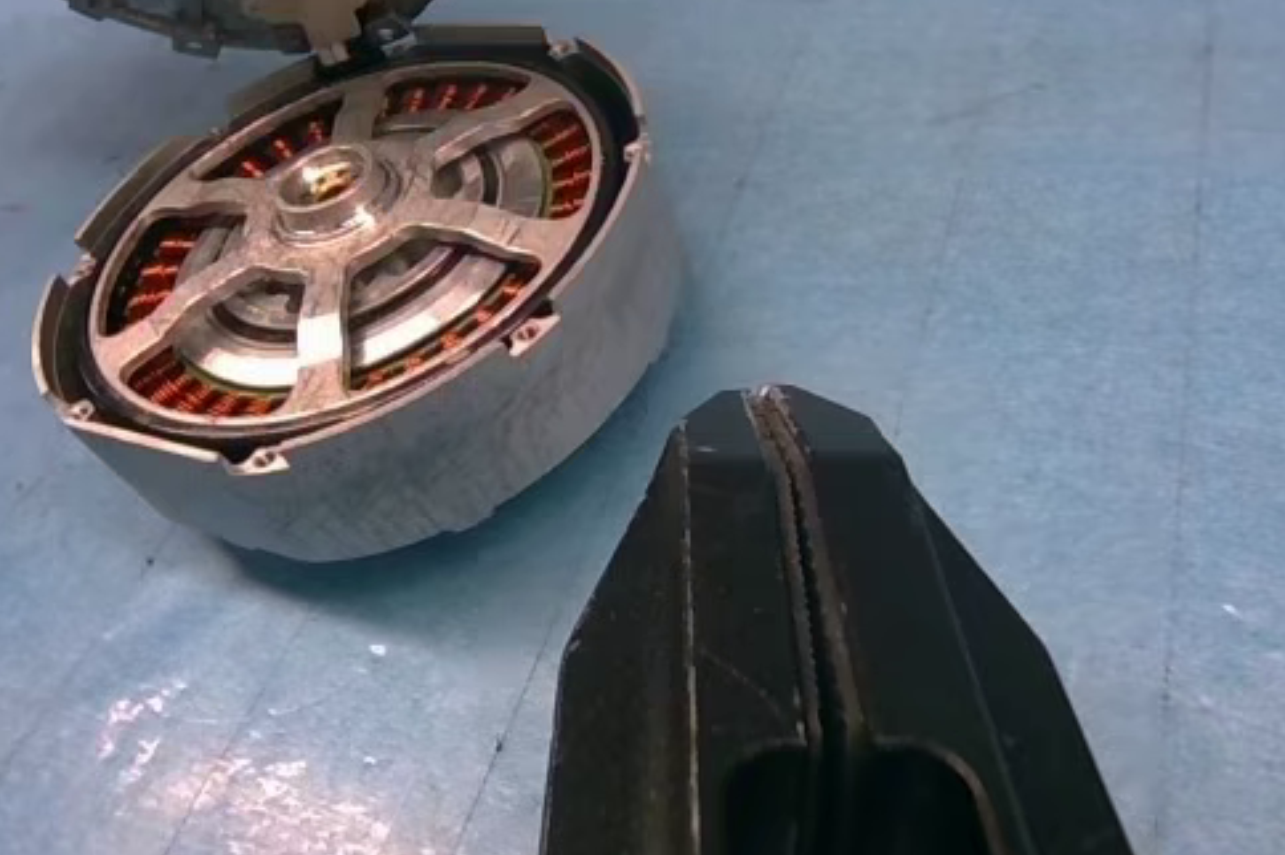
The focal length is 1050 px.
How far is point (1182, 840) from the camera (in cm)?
10.7
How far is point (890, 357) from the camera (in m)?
0.16
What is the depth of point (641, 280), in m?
0.14
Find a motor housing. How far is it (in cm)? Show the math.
Location: (503, 426)
Edges: (53, 409), (668, 205)
Apparent size = sqrt((668 - 53)**2 + (409 - 205)**2) = 648 px
Actual size ~ 8.8 cm
Distance = focal length * actual size / apparent size = 1050 * 8.8 / 648 = 14.3 cm
